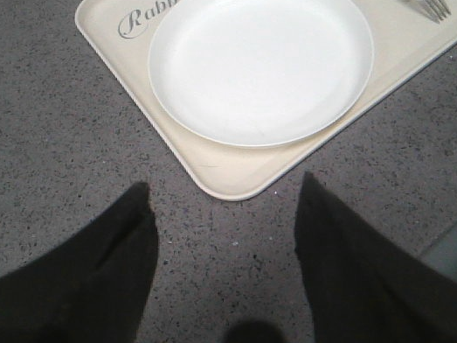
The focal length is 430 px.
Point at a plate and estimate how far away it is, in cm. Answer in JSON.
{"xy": [260, 59], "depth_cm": 36.4}
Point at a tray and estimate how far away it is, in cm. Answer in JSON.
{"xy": [119, 17], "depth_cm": 41.6}
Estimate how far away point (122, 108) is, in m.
0.361
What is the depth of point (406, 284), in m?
0.072
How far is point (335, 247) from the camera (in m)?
0.093
